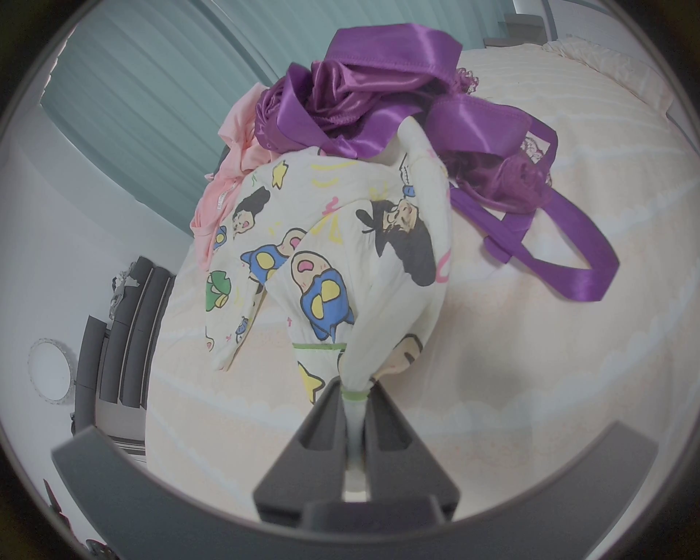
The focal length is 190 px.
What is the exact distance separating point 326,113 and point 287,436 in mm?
213

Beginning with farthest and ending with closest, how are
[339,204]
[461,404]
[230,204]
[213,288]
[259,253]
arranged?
[230,204] > [213,288] > [259,253] > [339,204] > [461,404]

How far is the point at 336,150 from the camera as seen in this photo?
0.11 meters

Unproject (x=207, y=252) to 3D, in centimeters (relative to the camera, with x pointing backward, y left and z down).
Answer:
(-22.7, 20.0, -3.8)

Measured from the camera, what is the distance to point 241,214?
13.2 centimetres

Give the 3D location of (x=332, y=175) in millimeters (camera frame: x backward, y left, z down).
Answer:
(-97, 9, -58)

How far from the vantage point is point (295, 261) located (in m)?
0.10

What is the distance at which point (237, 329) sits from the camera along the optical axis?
15.1 centimetres

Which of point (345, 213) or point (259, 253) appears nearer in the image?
point (345, 213)

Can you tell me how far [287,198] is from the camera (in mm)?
106

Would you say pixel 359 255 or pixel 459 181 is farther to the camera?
pixel 459 181

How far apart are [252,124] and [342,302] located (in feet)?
0.67

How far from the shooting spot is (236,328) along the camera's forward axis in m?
0.15

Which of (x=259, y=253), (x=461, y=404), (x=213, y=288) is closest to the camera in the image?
(x=461, y=404)

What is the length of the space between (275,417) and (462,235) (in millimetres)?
162

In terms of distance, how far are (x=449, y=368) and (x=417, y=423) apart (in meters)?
0.03

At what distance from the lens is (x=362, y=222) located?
0.09 m

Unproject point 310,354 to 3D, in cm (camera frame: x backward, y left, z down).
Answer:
(-8.9, 1.9, 3.7)

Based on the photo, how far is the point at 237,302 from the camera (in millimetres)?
167

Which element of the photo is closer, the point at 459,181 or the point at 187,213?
the point at 459,181

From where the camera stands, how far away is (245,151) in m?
0.17

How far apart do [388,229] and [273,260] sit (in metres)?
0.07
